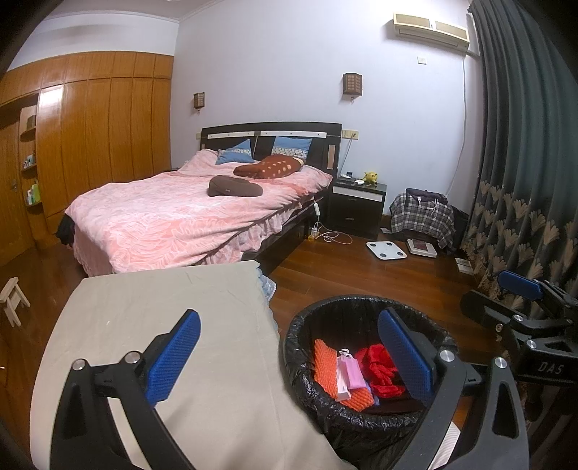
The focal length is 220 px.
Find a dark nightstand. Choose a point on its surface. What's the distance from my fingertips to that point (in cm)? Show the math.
Where the fingertips would meet: at (288, 304), depth ~ 13.1 cm
Dark nightstand: at (358, 203), depth ~ 186.5 cm
Forward = object depth - fingertip depth = 186.5 - 13.1 = 173.4 cm
Right of the fingertips ~ 60.9 cm
Down from the fingertips ~ -41.9 cm
Straight-line distance = sqrt(forward**2 + right**2 + down**2) = sqrt(173.4**2 + 60.9**2 + (-41.9)**2) = 188.5 cm
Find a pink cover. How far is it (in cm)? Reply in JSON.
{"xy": [188, 213], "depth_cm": 91.5}
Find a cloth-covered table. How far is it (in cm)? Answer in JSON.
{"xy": [145, 311], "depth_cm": 41.1}
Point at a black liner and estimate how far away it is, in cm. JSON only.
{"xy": [300, 365], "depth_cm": 29.3}
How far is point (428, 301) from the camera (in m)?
1.18
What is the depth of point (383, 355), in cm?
42.7
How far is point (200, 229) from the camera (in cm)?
86.9
